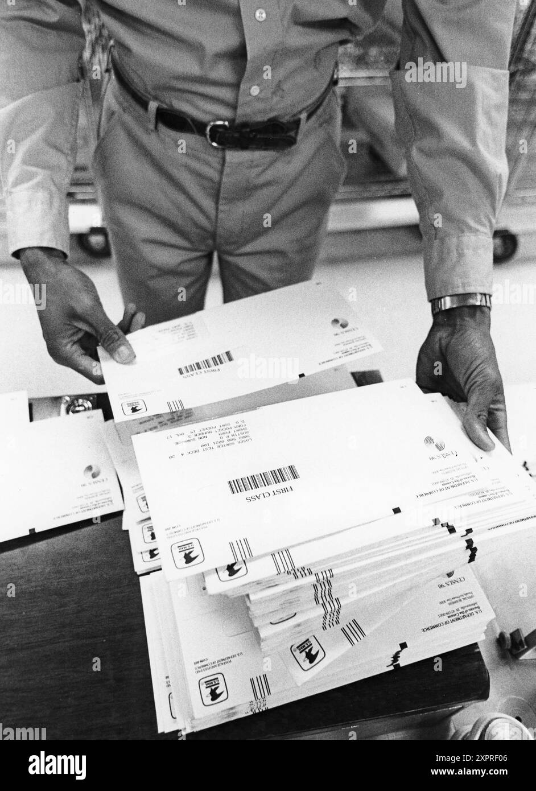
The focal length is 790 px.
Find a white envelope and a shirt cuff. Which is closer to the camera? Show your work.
White envelope: at (297, 474), depth ~ 77.5 cm
Shirt cuff: at (458, 264), depth ~ 95.1 cm
Compare the depths: 77.5 < 95.1
Answer: white envelope
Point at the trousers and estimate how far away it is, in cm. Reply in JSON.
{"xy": [209, 207], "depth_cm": 111.6}
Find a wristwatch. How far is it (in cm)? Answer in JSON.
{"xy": [460, 301], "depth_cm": 95.2}
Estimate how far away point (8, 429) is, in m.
0.96
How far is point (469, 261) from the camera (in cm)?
94.9
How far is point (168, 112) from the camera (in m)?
1.02
